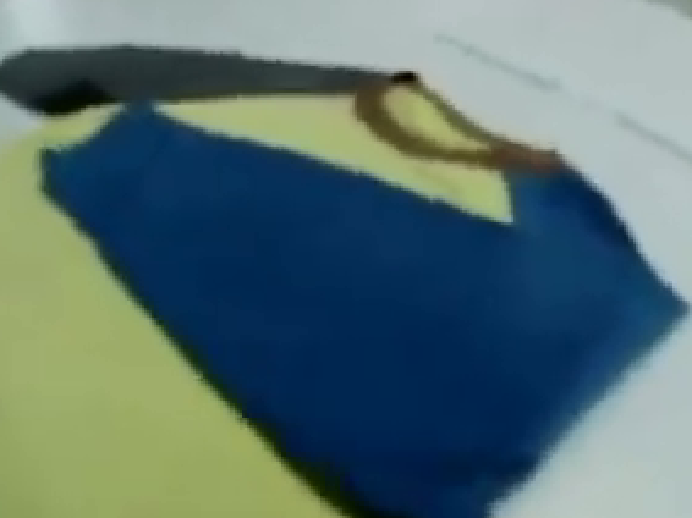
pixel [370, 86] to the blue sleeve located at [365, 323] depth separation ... 5.8 inches
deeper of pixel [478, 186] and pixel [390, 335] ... pixel [478, 186]
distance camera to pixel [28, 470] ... 5.5 inches
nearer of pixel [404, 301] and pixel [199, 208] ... pixel [404, 301]
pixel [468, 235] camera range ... 8.5 inches
